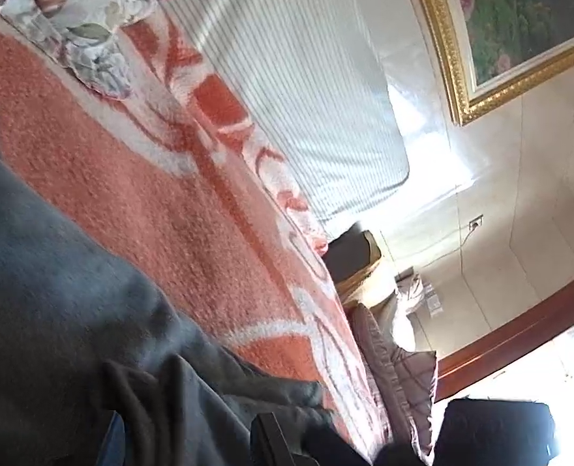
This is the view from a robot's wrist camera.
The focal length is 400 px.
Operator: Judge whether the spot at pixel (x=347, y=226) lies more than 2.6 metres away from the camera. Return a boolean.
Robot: False
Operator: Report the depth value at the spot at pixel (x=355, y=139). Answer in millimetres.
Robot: 907
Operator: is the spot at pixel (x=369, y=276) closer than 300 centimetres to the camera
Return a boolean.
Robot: True
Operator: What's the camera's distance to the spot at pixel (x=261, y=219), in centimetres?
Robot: 59.8
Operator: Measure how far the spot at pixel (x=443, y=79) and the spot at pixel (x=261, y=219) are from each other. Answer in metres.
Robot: 0.934
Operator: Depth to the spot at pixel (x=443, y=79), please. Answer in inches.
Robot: 46.0
